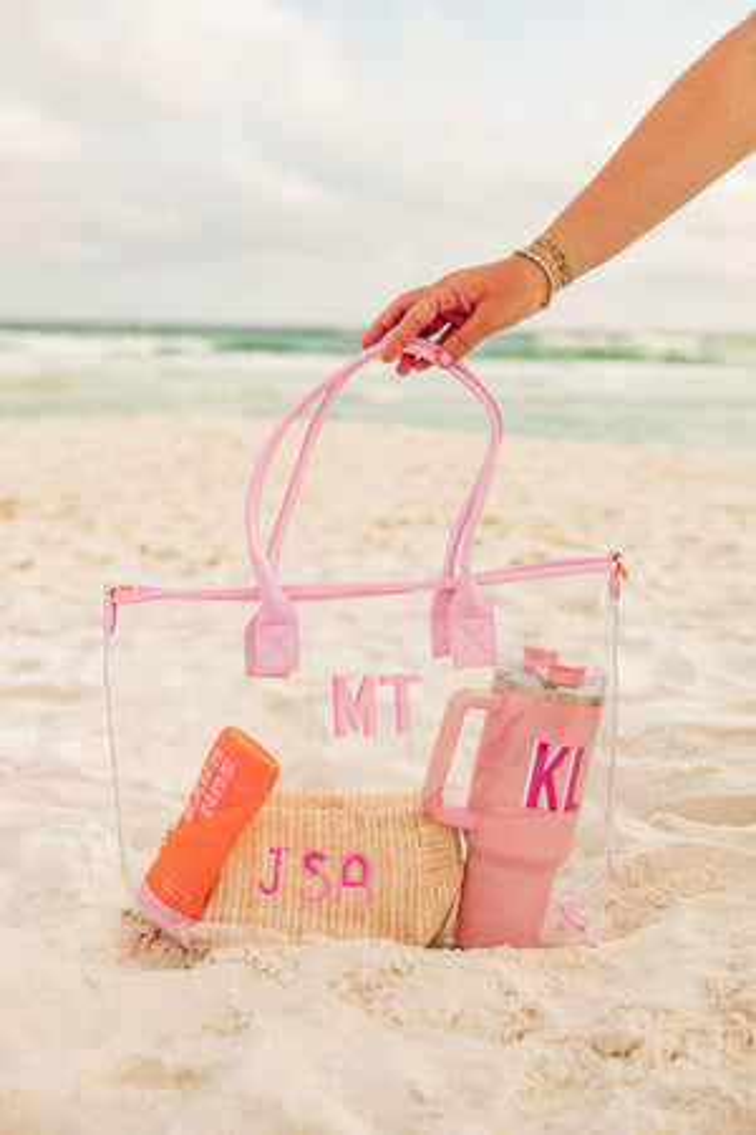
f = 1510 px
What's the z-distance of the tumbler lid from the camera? Around 135 centimetres
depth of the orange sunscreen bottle Around 134 centimetres
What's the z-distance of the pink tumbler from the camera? Around 134 centimetres
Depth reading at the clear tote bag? Around 142 centimetres
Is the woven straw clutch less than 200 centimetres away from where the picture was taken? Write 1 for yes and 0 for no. 1
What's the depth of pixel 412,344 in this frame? Around 133 centimetres
